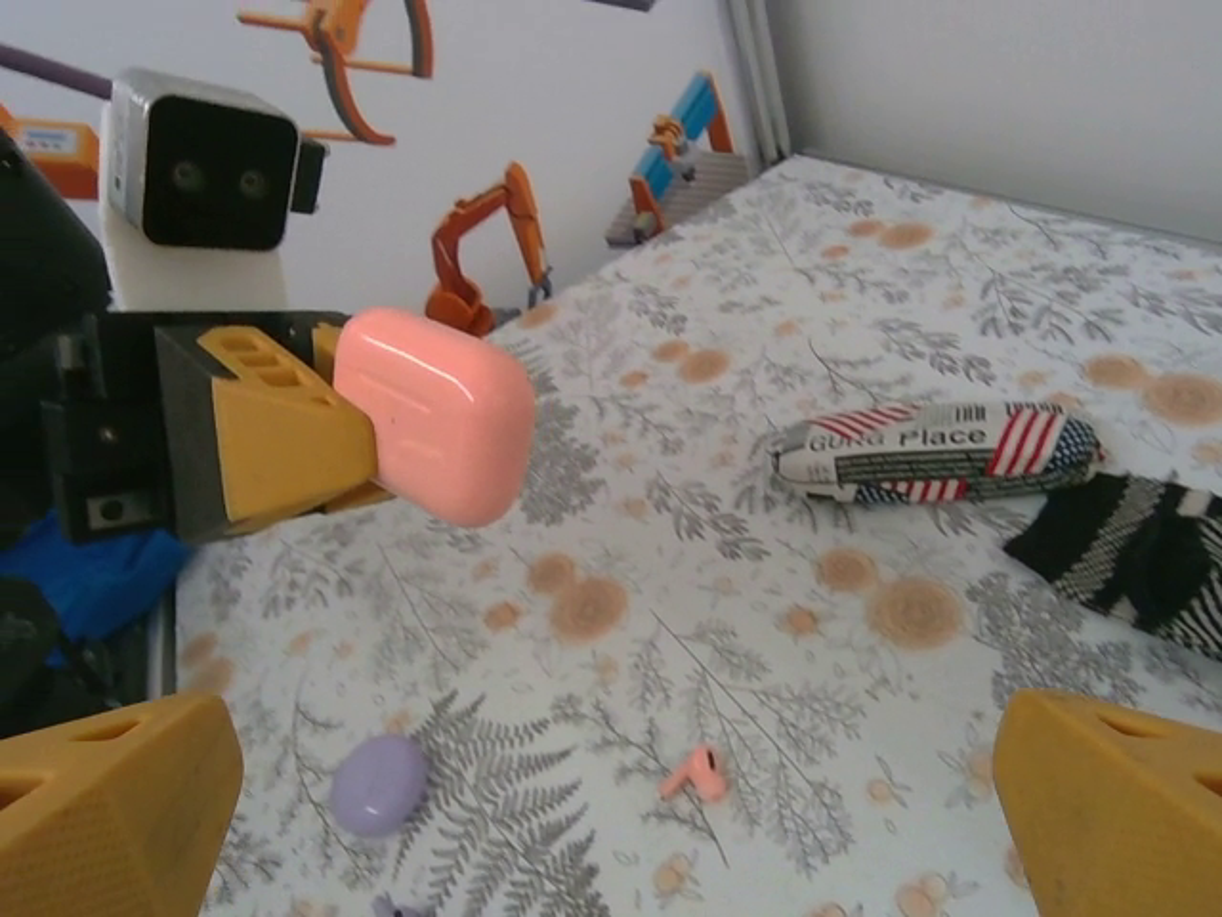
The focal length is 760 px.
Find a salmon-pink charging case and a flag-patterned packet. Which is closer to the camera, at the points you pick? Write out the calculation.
Salmon-pink charging case: at (447, 400), depth: about 16.6 cm
Flag-patterned packet: at (884, 453), depth: about 39.4 cm
Comparison: 16.6 < 39.4
Answer: salmon-pink charging case
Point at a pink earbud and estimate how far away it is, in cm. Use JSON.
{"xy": [701, 768], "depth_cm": 32.5}
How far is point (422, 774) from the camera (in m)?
0.376
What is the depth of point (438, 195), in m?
0.723
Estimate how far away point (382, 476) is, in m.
0.184
